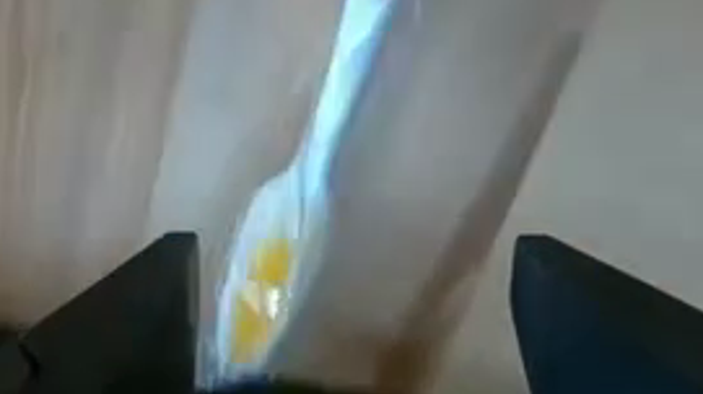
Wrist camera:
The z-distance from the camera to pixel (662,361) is 7 centimeters.
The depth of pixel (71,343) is 7 centimeters.
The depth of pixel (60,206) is 14 centimeters.
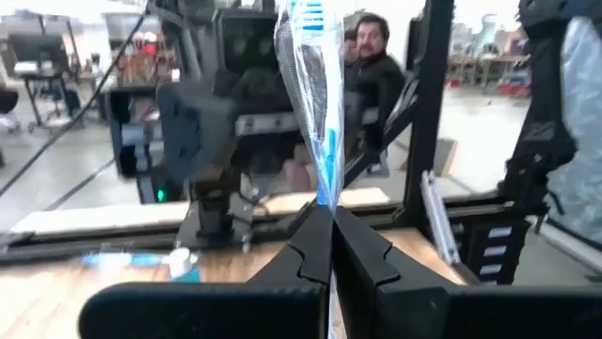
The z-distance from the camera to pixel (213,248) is 51 centimeters.
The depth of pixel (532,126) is 56 centimeters.
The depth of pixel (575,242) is 187 centimeters.
